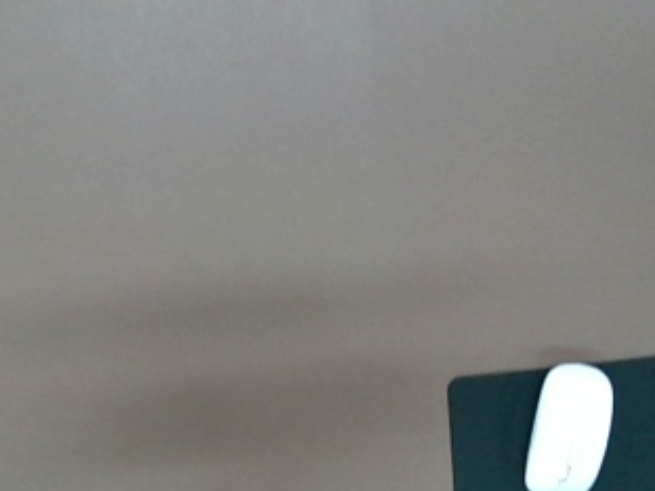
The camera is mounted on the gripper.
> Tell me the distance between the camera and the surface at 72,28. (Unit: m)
roughly 0.577 meters
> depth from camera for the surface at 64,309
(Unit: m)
roughly 0.617 meters
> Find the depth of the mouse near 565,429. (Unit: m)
roughly 0.653 meters
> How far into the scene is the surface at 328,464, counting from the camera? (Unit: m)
roughly 0.661 meters
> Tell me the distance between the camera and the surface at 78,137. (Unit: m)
roughly 0.593 meters
